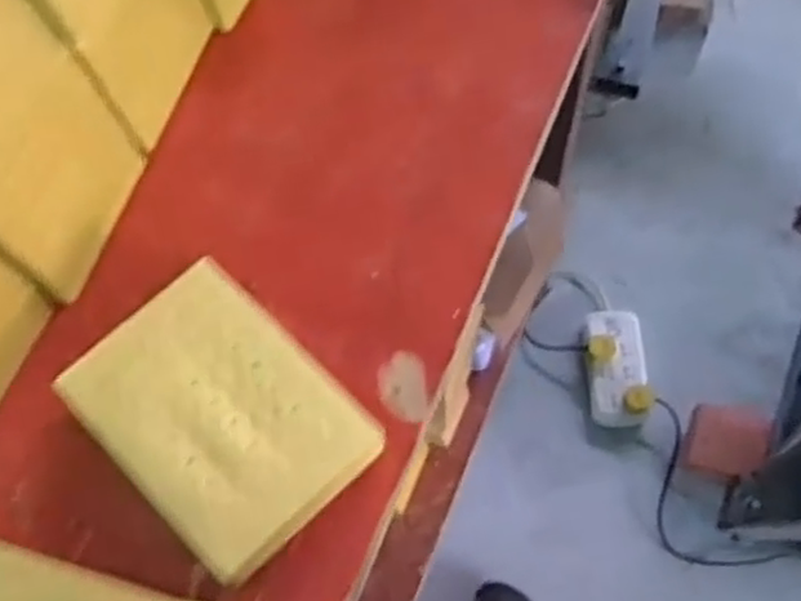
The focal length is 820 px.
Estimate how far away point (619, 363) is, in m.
1.411
